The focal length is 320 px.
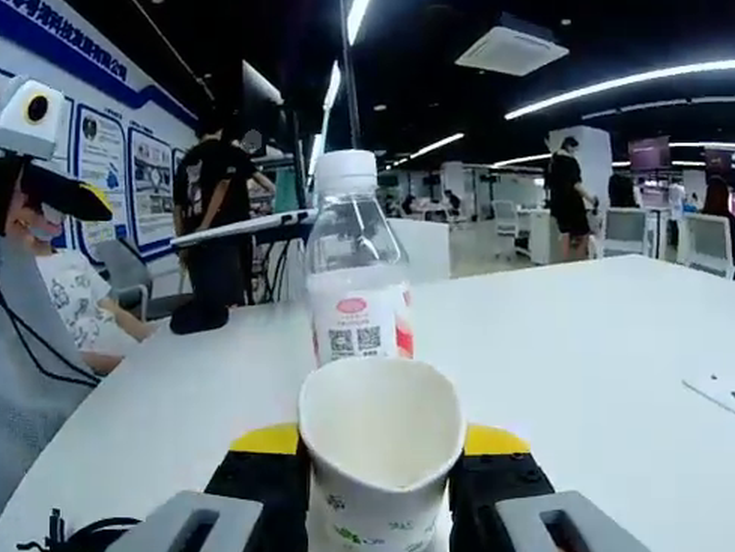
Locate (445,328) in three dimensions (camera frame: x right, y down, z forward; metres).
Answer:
(0.094, 0.063, 0.368)

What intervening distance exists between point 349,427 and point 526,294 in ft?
1.479

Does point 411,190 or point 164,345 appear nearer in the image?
point 164,345

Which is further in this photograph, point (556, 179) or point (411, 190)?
point (411, 190)

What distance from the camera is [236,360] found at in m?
0.322

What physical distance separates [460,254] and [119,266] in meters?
4.276

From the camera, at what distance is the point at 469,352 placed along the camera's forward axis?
0.983ft

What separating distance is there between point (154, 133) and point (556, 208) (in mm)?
4233

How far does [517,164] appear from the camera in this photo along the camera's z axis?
4.880m

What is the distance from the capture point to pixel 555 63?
2.670 m

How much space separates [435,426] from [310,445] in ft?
0.124

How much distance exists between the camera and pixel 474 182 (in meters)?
4.984

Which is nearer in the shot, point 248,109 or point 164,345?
point 164,345

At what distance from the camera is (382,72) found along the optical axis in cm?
344.8

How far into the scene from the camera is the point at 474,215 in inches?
199.77

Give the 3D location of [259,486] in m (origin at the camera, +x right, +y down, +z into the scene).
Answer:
(-0.027, 0.051, 0.062)

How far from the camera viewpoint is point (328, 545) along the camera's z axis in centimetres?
11.1

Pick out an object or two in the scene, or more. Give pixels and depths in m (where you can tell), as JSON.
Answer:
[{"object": "white table", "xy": [603, 357], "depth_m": 0.243}, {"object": "water bottle", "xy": [356, 279]}, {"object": "paper cup", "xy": [379, 454]}]
